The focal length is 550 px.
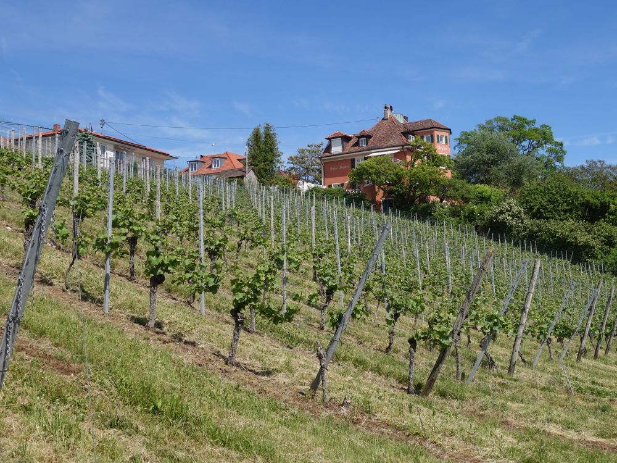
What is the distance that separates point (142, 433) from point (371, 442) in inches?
131

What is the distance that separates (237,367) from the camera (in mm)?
10344

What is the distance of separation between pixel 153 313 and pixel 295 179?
63635mm

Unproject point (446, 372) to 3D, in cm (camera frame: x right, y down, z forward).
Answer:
(366, 375, 1452)

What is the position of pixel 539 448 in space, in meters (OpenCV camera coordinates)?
(3.79, 3.55, 8.95)

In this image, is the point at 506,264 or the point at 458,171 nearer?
the point at 506,264

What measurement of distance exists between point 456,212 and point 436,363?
3888 centimetres

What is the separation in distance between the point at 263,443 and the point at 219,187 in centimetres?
3328

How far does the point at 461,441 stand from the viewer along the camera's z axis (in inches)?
353

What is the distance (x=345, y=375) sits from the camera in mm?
11648

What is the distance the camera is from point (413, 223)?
41469 mm

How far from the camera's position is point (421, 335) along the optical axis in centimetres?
1243

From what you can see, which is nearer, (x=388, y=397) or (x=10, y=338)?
(x=10, y=338)

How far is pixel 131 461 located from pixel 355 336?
1085 cm

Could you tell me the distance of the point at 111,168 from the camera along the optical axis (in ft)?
39.9

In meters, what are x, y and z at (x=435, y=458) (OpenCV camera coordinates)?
(1.85, 3.28, 7.91)

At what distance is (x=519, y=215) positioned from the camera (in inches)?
1855

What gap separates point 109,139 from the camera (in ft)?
173

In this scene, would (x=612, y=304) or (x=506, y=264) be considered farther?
(x=506, y=264)

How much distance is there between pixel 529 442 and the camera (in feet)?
30.4

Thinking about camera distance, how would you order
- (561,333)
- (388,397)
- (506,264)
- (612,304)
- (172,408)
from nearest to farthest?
(172,408) < (388,397) < (561,333) < (612,304) < (506,264)

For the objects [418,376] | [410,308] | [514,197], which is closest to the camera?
[418,376]

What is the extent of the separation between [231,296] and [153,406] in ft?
30.3
